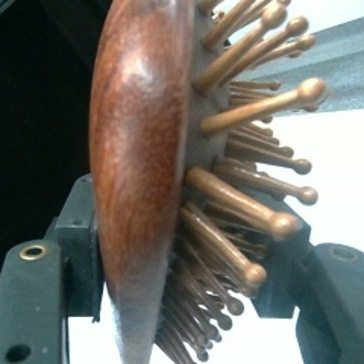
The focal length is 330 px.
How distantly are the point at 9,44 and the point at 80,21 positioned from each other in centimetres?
28.8

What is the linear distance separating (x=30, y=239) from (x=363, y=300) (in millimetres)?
1298

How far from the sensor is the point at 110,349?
373 millimetres

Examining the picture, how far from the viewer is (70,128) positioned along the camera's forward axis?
1.251 meters

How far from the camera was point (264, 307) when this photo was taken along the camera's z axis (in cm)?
8.4

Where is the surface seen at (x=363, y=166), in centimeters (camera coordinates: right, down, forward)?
(18.7, -1.7, 37.2)

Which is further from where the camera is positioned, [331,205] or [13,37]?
[13,37]

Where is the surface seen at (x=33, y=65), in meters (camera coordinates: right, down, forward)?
(-0.530, -0.418, 1.120)

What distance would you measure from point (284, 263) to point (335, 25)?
1.875 metres

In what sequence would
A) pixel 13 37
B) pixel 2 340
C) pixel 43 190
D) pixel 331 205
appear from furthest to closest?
pixel 43 190 → pixel 13 37 → pixel 331 205 → pixel 2 340

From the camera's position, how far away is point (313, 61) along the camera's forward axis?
64.13 inches

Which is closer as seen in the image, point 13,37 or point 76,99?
point 13,37

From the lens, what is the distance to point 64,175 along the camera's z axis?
4.138 feet

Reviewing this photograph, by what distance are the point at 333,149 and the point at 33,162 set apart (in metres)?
1.050

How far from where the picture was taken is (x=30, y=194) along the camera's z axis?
1178 mm

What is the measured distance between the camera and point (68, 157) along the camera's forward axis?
4.148 feet

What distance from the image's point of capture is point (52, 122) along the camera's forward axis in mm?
1196
